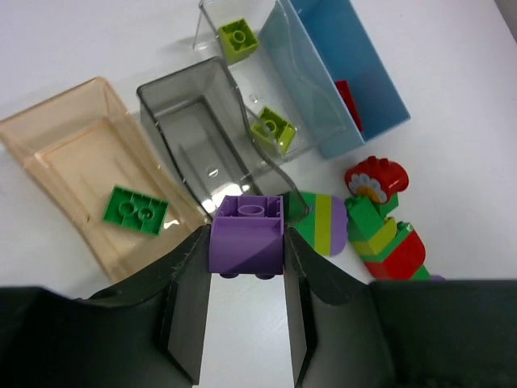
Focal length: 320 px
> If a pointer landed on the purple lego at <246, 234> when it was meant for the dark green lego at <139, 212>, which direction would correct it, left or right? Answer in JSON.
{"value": "left"}
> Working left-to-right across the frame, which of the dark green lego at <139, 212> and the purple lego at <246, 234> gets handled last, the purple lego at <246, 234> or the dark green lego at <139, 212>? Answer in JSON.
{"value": "the purple lego"}
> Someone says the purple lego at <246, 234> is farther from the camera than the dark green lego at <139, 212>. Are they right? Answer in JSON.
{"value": "no"}
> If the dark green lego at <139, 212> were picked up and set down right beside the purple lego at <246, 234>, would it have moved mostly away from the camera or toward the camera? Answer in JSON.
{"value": "toward the camera"}
